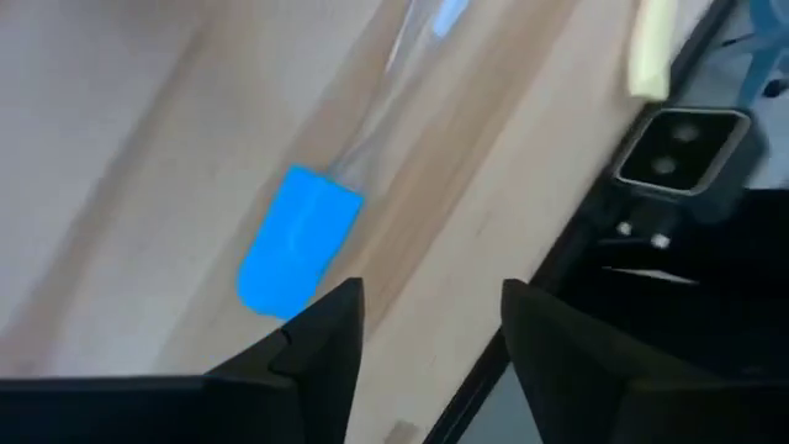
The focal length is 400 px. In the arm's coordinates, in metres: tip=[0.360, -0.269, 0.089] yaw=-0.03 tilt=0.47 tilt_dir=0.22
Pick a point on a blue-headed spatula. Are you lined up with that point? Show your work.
Blue-headed spatula: pixel (296, 241)
Where the gripper would land: (349, 236)
Error right in the image ≈ -0.022 m
Error up in the image ≈ 0.000 m
Image right, in the arm's axes = (cos(yaw), sin(yaw)) = (cos(-0.03), sin(-0.03)) = (1.000, -0.030)
Image up, in the arm's axes = (-sin(yaw), cos(yaw)) = (0.030, 1.000)
Move = error right · image right + error up · image up = -0.022 · (1.000, -0.030) + 0.000 · (0.030, 1.000) = (-0.022, 0.001) m
Goal = tip + move = (0.360, -0.269) + (-0.022, 0.001) = (0.338, -0.268) m
Length of the move = √((-0.022)² + 0.001²) = 0.022 m
Lined up (within 0.02 m)? 0.022 ≥ 0.02, so no
